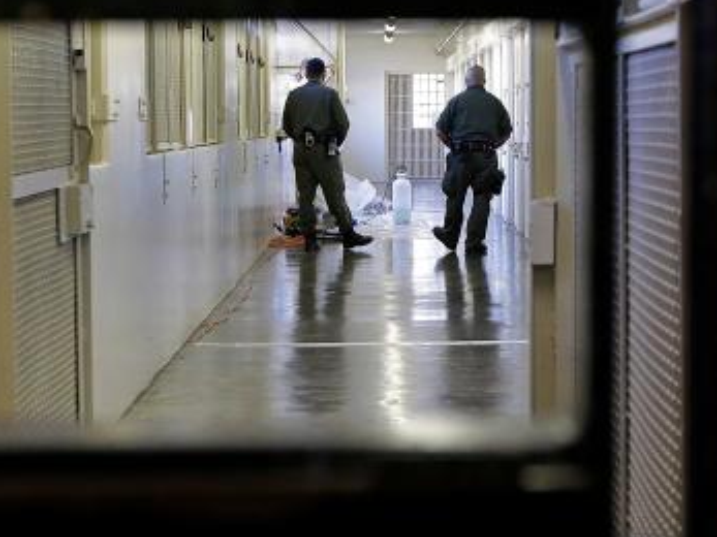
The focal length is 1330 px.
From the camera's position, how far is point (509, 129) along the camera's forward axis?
35.6ft

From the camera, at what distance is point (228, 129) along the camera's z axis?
8.80 meters

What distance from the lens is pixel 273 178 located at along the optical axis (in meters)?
13.0

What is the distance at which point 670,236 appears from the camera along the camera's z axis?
1.75m

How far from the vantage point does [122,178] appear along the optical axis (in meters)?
5.17

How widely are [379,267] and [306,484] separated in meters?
9.70

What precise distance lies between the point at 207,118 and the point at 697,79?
24.1 ft

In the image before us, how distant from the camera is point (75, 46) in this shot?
4.40 meters

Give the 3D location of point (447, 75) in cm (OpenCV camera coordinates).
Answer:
(159, -346, 2360)

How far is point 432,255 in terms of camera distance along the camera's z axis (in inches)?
447

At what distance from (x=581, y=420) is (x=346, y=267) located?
383 inches

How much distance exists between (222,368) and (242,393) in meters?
0.57

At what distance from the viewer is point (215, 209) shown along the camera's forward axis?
8055 mm

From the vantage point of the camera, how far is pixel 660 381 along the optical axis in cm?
188

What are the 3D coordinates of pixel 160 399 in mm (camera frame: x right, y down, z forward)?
(-826, 543, 5643)

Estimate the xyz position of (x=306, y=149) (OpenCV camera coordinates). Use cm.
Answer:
(-42, -98, 1094)
